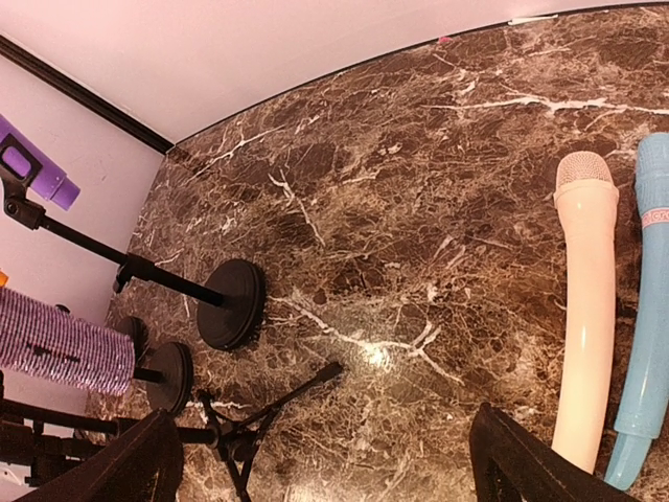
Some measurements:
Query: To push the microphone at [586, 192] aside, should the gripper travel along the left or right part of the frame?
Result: right
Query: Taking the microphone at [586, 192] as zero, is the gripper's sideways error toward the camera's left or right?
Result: left
